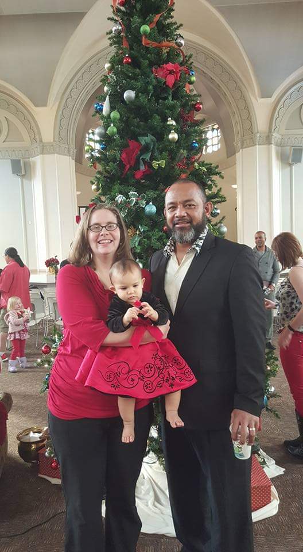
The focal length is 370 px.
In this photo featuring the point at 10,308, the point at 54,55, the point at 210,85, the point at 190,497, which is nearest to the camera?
the point at 190,497

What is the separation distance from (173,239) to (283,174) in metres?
9.64

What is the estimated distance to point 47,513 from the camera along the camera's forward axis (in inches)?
106

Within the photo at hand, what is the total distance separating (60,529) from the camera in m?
2.52

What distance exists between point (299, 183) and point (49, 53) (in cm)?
762

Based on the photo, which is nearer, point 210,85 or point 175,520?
point 175,520

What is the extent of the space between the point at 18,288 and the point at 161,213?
4225 mm

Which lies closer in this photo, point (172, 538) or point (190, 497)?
point (190, 497)

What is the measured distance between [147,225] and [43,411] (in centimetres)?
289

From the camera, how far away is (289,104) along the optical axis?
10.0m

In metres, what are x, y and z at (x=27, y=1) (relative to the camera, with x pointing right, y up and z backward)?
(-3.10, 6.84, -9.28)

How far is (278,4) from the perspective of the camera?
948 centimetres

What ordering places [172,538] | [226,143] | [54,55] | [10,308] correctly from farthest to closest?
1. [226,143]
2. [54,55]
3. [10,308]
4. [172,538]

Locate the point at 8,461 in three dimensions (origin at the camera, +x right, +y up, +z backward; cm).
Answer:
(-132, -170, -342)

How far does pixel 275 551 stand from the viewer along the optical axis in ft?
7.49

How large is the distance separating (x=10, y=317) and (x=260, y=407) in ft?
15.9

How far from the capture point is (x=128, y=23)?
109 inches

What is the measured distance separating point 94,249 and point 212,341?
70 centimetres

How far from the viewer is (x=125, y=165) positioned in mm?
2783

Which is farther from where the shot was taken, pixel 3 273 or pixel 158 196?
pixel 3 273

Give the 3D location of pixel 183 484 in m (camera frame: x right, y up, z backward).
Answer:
(0.17, -1.12, -2.00)

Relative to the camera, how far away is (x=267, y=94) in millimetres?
9891

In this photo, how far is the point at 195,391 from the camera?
1.75 metres
